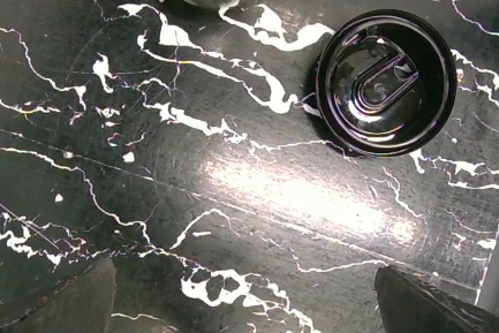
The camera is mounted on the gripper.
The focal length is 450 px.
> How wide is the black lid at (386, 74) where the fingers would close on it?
Close to 3.5 inches.
